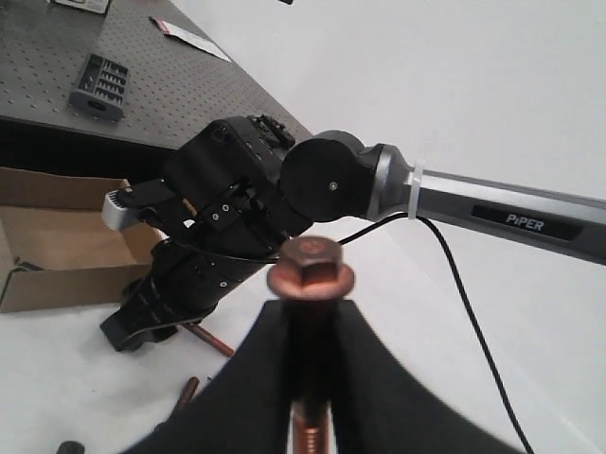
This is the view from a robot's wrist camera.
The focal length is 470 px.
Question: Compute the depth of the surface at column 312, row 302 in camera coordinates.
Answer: approx. 99 millimeters

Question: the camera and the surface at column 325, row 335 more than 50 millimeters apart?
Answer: yes

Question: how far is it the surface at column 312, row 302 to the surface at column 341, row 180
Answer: approx. 242 millimeters

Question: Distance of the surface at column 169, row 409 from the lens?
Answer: approx. 398 millimeters

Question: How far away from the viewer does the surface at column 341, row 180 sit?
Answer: approx. 337 millimeters

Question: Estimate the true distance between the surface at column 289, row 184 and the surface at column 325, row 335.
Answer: approx. 244 millimeters

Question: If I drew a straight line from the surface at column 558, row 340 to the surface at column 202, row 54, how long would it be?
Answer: approx. 1025 millimeters

